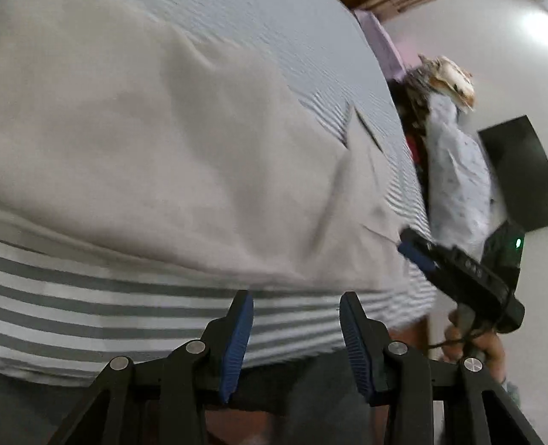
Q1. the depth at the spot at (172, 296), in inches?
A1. 8.2 inches, roughly.

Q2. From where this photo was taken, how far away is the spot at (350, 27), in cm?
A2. It's 96.5 centimeters away.

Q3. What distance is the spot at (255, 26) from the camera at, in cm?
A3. About 37.6 centimeters from the camera.

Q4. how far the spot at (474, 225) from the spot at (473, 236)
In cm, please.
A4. Straight line: 7.5 centimeters.

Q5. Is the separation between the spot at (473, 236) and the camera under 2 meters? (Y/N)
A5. Y

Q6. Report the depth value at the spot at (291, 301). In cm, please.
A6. About 30.7 centimeters.

